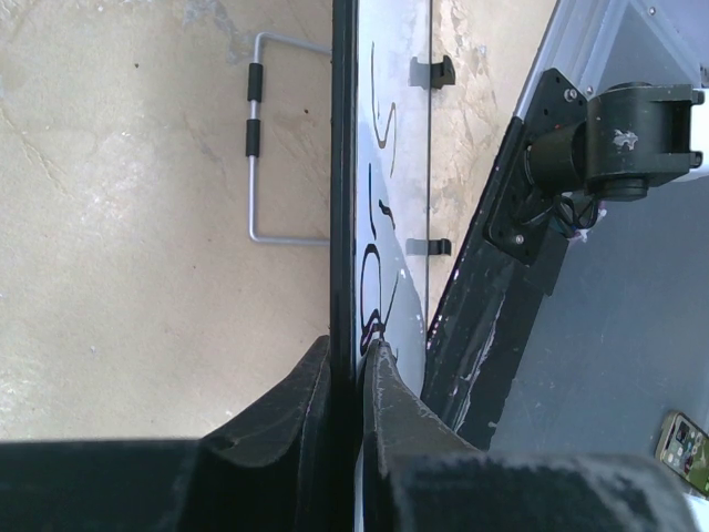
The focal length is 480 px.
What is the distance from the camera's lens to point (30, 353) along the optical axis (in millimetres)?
291

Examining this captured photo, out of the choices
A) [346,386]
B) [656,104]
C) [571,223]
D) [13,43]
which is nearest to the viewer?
[346,386]

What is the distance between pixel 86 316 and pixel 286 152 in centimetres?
17.5

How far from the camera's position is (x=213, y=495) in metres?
0.038

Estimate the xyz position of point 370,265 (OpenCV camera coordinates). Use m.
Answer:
(0.004, 0.000, 0.129)

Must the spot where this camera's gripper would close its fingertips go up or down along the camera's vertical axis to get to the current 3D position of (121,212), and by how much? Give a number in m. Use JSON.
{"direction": "up", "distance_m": 0.060}

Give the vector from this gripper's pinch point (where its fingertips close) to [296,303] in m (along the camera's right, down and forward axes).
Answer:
(-0.043, 0.003, 0.218)

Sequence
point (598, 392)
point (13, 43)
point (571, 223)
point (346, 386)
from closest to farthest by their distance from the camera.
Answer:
point (346, 386) < point (13, 43) < point (571, 223) < point (598, 392)

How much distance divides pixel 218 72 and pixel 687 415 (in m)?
0.702

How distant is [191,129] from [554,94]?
1.197 feet

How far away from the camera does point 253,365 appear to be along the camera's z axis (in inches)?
13.88

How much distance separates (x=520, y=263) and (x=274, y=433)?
1.416ft

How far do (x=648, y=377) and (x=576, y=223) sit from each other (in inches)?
9.53

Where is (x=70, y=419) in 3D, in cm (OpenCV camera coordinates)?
(-17.7, 9.6, 30.1)

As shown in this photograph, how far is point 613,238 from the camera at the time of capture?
1.765ft

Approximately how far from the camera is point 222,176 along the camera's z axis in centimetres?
34.1

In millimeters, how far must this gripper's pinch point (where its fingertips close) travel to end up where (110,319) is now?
225

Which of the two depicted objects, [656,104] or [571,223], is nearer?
[656,104]

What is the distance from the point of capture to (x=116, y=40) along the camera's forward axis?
0.310m

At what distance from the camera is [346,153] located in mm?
111

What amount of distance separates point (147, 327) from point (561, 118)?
1.440ft

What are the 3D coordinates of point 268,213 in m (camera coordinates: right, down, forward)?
(-0.063, -0.039, 0.356)

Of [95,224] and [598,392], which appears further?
[598,392]

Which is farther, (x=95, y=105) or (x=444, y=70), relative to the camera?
(x=444, y=70)

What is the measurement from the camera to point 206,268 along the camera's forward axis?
33.7 centimetres

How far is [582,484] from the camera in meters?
0.031

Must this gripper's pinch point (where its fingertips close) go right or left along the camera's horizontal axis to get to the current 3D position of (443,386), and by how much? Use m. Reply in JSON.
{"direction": "right", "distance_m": 0.082}
